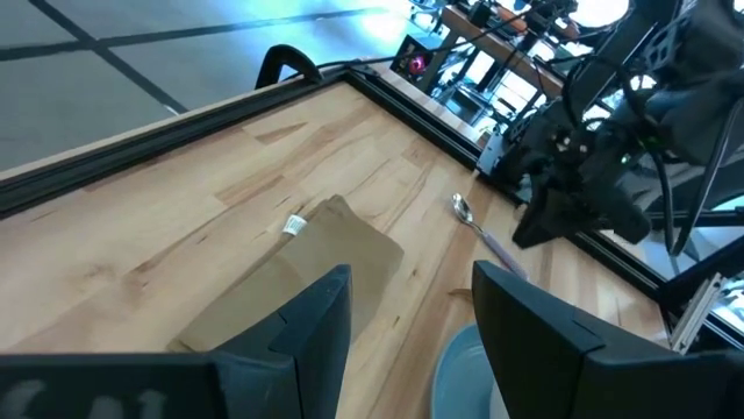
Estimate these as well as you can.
With respect to the gripper tips, the lateral displacement of the brown cloth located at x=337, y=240 is 0.053 metres left.
The axial distance from the jaws to the brown cloth is 0.281 metres.
